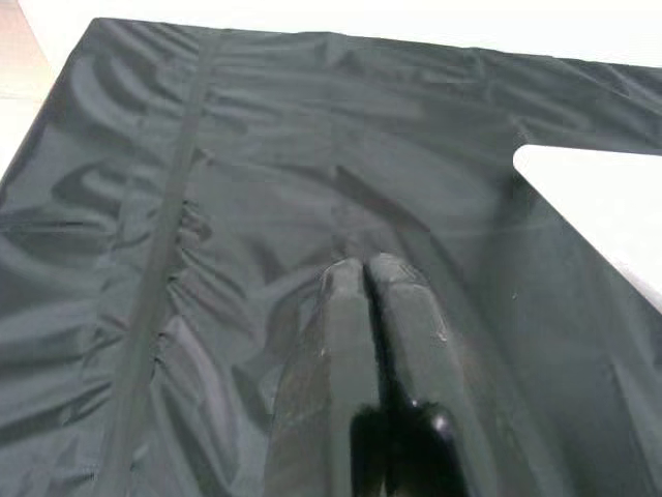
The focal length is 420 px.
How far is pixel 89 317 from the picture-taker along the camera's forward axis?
237 mm

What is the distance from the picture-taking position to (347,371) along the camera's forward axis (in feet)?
0.19

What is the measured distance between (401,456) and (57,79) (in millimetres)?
450

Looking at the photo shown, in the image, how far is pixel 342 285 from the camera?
76mm

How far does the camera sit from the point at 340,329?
0.213 ft

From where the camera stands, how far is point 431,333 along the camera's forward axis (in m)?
0.06

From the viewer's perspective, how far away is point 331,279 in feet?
0.28

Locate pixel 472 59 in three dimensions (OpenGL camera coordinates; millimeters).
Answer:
(151, 207, -462)

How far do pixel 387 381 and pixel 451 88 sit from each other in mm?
428

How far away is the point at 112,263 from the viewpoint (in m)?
0.26

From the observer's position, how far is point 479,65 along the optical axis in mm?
459

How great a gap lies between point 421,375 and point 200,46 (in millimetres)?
444

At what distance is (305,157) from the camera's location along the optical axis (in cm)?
34.4

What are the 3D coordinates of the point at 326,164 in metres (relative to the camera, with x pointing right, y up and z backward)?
(-0.007, 0.068, -0.342)

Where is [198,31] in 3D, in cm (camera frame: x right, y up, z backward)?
(-14.0, 22.2, -43.1)

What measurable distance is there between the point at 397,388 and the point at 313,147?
0.31 meters
